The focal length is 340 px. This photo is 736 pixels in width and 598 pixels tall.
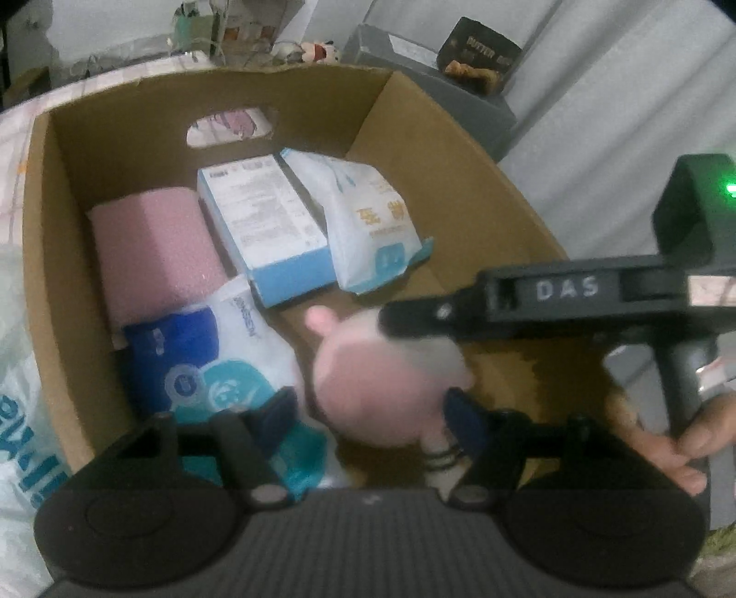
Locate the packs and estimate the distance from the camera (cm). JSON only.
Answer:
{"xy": [262, 230], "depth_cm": 21.6}

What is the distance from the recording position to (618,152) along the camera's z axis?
74.2cm

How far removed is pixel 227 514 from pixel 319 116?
10.98 inches

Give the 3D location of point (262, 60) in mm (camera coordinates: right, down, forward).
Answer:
(-481, -1114, 1145)

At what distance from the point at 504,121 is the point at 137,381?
109.9cm

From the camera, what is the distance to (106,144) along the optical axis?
0.463ft

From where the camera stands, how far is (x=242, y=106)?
0.631ft

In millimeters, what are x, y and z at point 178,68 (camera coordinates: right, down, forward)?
(-255, -324, 311)

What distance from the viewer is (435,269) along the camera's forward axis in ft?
0.926

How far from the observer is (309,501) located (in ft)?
0.190

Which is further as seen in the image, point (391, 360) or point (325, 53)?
point (325, 53)

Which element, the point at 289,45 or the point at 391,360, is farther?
the point at 289,45

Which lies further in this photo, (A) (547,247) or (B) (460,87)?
(B) (460,87)

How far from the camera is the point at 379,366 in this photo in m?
0.144

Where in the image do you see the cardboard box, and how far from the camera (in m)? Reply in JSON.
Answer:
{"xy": [460, 184], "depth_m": 0.248}

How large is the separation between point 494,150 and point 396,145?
92.0cm

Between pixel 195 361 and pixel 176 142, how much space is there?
148mm

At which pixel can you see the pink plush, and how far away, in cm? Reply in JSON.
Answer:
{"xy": [391, 382], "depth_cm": 14.3}

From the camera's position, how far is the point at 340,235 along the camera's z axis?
0.713 ft

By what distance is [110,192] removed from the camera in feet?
0.558
